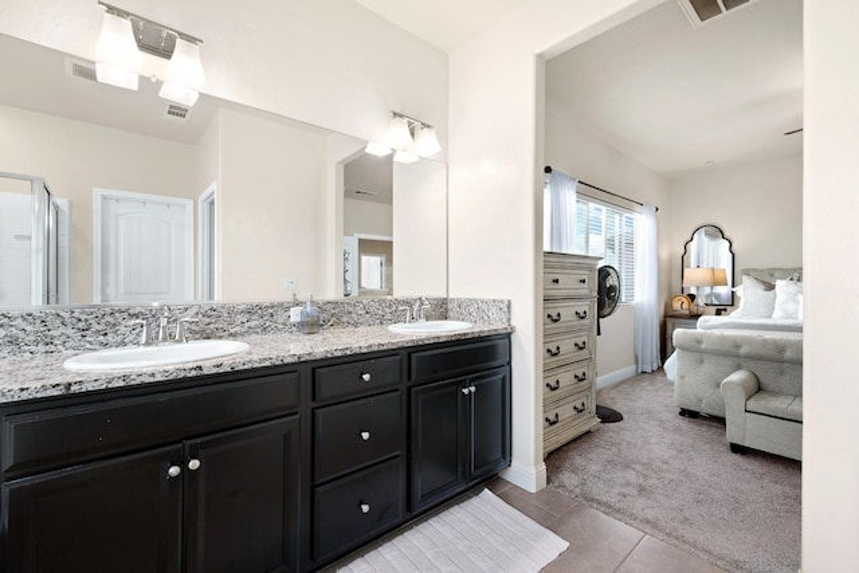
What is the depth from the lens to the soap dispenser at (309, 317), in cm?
188.4
